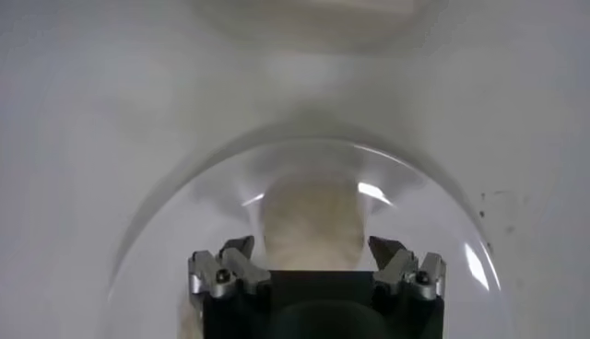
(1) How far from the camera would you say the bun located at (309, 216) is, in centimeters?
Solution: 24
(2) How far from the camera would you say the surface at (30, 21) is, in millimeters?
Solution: 243
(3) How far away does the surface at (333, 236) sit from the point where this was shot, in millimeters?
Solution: 252
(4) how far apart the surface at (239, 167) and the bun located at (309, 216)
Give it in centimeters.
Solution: 7
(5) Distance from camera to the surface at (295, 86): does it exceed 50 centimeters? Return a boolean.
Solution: false
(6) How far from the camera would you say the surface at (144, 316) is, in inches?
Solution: 9
